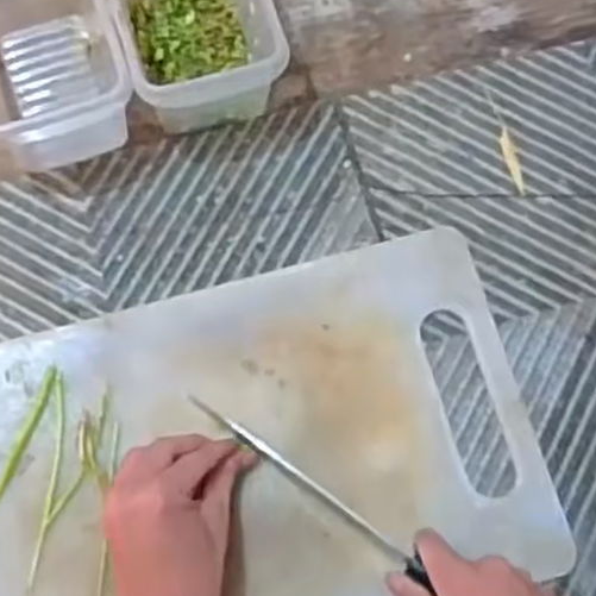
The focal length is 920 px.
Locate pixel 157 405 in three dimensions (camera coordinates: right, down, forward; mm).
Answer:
(-95, 72, 619)

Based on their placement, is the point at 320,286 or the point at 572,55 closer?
the point at 320,286

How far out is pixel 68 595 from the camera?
587 mm

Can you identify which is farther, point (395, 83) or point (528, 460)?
point (395, 83)

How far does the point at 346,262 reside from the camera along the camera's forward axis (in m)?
0.66

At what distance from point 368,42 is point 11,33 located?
0.28m

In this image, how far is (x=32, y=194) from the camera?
667 millimetres

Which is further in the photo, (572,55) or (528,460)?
(572,55)

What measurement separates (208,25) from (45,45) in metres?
0.13

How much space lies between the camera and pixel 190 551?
529mm

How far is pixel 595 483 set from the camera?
2.039 feet

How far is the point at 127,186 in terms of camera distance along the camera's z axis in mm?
668

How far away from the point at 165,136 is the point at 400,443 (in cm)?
28.3

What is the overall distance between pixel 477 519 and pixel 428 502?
3.3 centimetres

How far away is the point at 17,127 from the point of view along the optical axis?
1.962 feet

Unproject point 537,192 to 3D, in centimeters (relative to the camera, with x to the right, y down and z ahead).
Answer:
(17.7, -7.8, 67.7)

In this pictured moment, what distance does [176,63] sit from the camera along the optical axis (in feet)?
2.24

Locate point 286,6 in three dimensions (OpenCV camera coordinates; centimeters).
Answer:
(-0.9, -23.0, 71.9)

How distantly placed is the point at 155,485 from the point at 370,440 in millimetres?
153

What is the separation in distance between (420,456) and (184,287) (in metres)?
0.20

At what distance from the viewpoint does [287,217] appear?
66.8cm
